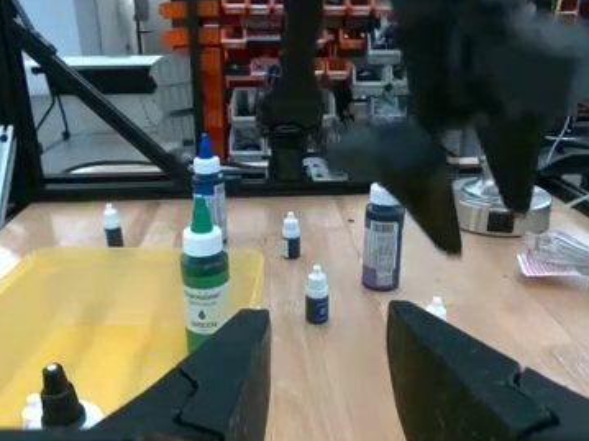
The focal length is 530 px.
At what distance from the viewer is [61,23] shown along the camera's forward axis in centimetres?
454.1

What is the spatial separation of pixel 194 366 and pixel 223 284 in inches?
11.92

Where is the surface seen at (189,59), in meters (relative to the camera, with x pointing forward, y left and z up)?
(2.542, 0.506, 0.771)

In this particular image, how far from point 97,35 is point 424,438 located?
5.132m

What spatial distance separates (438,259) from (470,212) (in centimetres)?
9.3

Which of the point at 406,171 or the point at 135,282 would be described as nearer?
the point at 406,171

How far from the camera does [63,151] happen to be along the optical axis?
3.291 m

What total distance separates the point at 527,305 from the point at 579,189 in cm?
30.1

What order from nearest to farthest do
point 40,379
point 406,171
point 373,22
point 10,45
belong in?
point 406,171 < point 40,379 < point 10,45 < point 373,22

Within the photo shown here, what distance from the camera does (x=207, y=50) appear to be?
2503mm

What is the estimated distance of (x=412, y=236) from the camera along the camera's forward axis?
605mm

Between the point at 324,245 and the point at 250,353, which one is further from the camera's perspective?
the point at 324,245

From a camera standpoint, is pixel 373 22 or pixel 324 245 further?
pixel 373 22

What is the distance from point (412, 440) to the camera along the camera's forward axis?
0.090 m

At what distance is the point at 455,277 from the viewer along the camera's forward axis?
509 millimetres

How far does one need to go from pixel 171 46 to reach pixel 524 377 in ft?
9.141

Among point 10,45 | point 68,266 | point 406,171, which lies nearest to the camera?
point 406,171

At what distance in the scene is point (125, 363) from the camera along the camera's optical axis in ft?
1.250

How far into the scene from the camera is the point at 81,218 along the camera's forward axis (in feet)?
2.170

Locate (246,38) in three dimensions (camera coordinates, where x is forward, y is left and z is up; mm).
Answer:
(2384, 216, 816)

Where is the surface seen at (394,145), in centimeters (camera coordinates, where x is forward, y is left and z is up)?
(26.5, -4.9, 3.7)

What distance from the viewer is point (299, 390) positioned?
0.355 metres

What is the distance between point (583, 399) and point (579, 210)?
671mm
